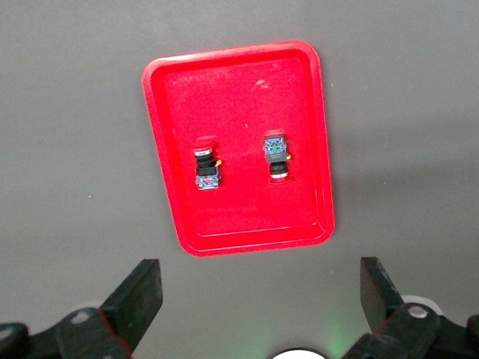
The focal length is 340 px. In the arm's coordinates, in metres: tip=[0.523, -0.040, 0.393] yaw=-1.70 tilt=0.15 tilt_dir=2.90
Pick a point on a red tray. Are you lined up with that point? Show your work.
Red tray: pixel (229, 97)
Where the gripper would land: (281, 132)
Offset right in the picture ≈ -0.080 m
Offset up in the picture ≈ 0.058 m
Picture right, in the arm's axes = (cos(yaw), sin(yaw)) = (cos(-1.70), sin(-1.70)) = (-0.129, -0.992)
Picture up, in the arm's axes = (-sin(yaw), cos(yaw)) = (0.992, -0.129)
Move = offset right × picture right + offset up × picture up = -0.080 × (-0.129, -0.992) + 0.058 × (0.992, -0.129) = (0.068, 0.072) m
New position = tip + move = (0.523, -0.040) + (0.068, 0.072) = (0.591, 0.032) m
Length of the move = √(0.068² + 0.072²) = 0.099 m
Lined up (within 0.02 m)? 0.099 ≥ 0.02, so no
